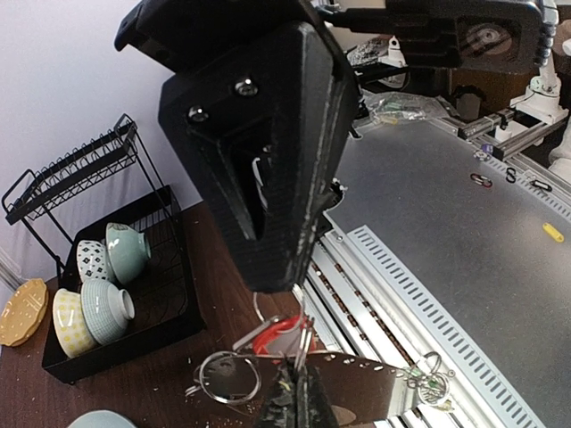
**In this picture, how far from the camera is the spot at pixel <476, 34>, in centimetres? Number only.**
6.8

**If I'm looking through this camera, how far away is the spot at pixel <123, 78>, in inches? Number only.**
19.4

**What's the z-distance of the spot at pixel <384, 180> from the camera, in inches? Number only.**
23.0

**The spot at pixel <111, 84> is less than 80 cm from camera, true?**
Yes

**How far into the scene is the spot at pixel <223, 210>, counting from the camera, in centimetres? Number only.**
9.1

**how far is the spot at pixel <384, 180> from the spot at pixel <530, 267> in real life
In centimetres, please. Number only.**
32.7

